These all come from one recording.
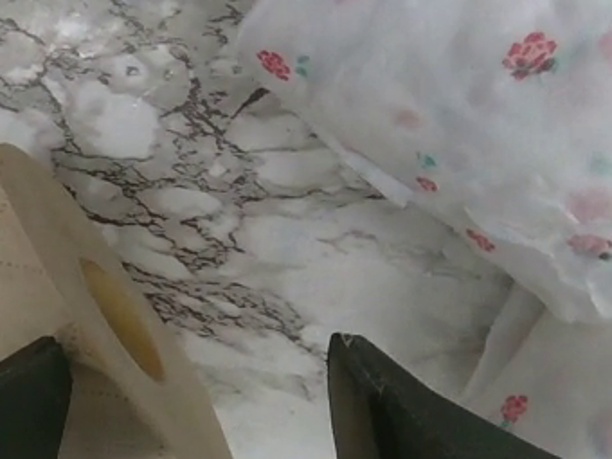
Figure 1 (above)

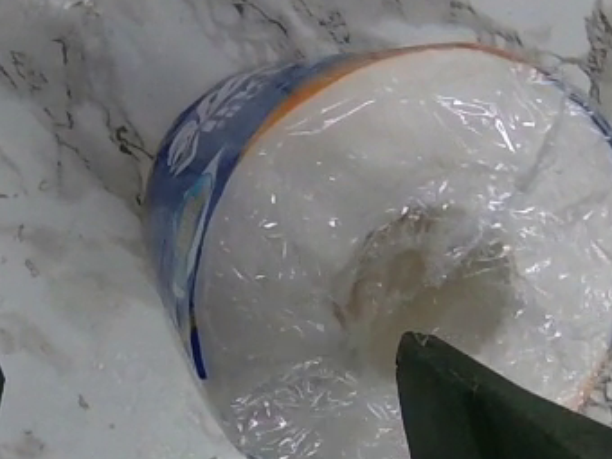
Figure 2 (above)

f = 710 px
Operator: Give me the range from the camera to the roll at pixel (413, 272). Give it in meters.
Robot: 0.151
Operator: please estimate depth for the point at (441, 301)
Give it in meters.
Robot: 0.154
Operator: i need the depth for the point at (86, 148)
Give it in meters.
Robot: 0.227
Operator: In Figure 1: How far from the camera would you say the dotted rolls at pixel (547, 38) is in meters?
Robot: 0.138
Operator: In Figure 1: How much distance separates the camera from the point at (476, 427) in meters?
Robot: 0.095
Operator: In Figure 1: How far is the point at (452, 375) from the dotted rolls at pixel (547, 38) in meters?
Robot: 0.150
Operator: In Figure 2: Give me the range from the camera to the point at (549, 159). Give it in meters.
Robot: 0.154
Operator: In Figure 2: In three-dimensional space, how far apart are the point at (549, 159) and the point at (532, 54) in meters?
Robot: 0.128
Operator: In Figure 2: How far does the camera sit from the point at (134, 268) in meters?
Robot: 0.241
